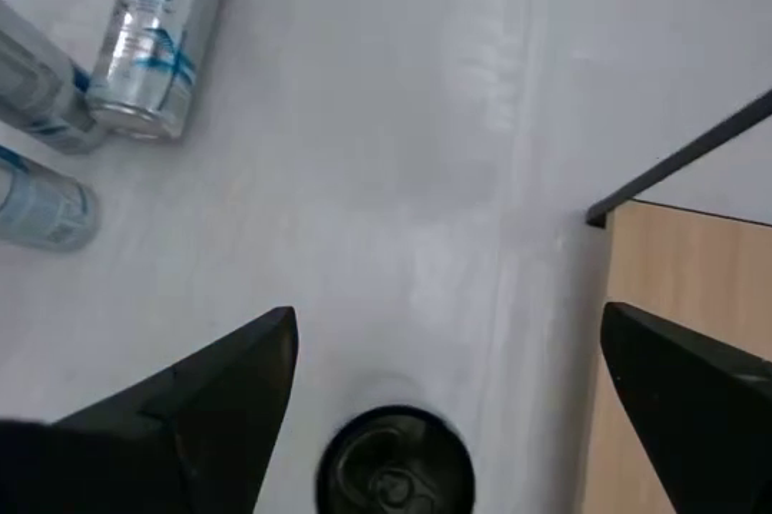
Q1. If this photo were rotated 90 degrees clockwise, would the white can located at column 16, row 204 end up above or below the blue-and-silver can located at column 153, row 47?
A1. Above

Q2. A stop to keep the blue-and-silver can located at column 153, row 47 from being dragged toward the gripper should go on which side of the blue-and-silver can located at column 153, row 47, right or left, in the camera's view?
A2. Right

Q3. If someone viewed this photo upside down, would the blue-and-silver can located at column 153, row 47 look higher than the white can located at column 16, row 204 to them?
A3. No

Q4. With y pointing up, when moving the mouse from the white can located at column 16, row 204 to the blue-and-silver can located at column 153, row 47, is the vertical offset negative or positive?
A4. Positive

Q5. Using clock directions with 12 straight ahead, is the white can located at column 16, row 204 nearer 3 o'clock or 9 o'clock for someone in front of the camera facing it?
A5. 3 o'clock

